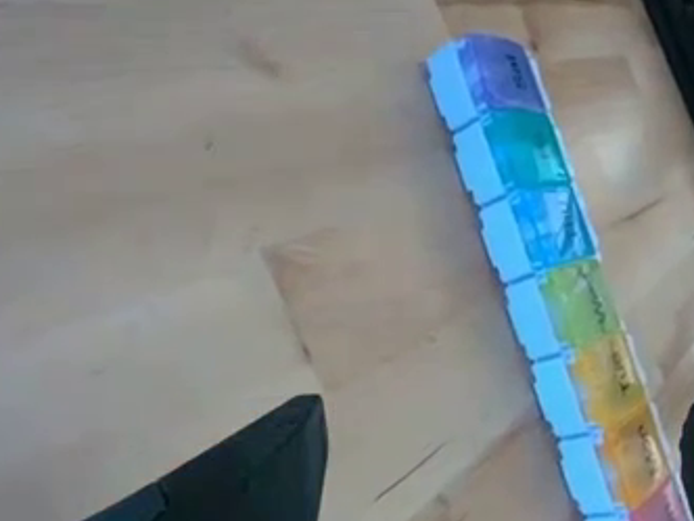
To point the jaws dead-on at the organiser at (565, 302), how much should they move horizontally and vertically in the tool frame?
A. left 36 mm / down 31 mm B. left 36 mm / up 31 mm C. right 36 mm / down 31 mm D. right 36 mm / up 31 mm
C.
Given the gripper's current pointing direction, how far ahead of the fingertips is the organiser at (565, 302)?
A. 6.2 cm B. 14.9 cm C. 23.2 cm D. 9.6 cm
B.
